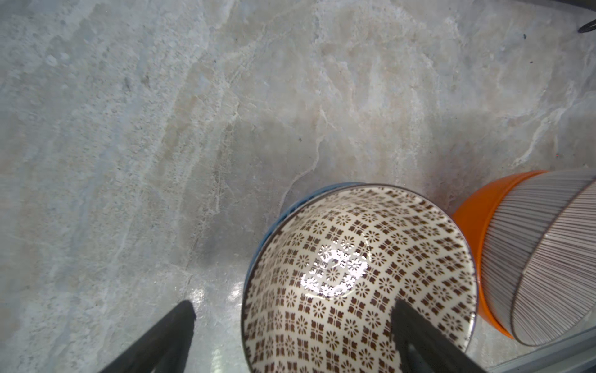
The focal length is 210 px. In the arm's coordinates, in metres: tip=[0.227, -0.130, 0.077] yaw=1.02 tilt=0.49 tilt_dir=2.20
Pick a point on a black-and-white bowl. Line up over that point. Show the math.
Black-and-white bowl: pixel (338, 258)
Spot straight below the gripper: (273, 259)
Offset right in the picture ≈ 0.047 m
Offset up in the picture ≈ 0.003 m
Picture right, in the arm's axes = (cos(yaw), sin(yaw)) = (cos(1.02), sin(1.02)) = (0.523, 0.852)
Picture up, in the arm's axes = (-sin(yaw), cos(yaw)) = (-0.852, 0.523)
Move = offset right × picture right + offset up × picture up = 0.047 × (0.523, 0.852) + 0.003 × (-0.852, 0.523) = (0.022, 0.042) m
New position = tip + move = (0.227, -0.130) + (0.022, 0.042) = (0.249, -0.088) m
Length of the move = √(0.022² + 0.042²) = 0.047 m
Lined up already (within 0.02 m)? 0.047 ≥ 0.02, so no
